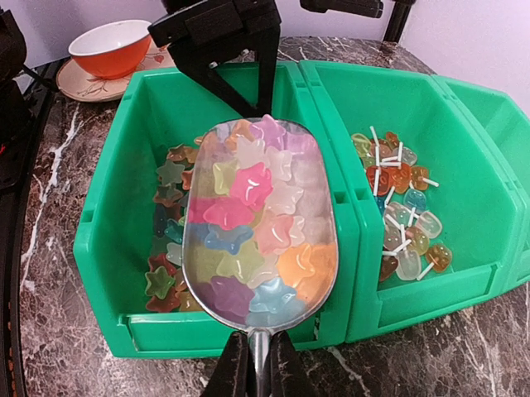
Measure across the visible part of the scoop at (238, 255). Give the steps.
True size ≈ 5.6 cm
Edge pixels: (183, 255), (337, 255)
Apparent size = 337 − 183 = 154 px
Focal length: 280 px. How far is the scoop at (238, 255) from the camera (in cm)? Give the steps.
Distance = focal length × true size ÷ apparent size = 280 × 5.6 ÷ 154 = 10.2 cm
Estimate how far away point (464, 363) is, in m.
0.164
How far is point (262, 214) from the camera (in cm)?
11.2
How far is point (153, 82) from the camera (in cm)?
18.3
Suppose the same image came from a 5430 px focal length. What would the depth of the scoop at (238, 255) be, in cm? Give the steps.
Distance = focal length × true size ÷ apparent size = 5430 × 5.6 ÷ 154 = 197.5 cm
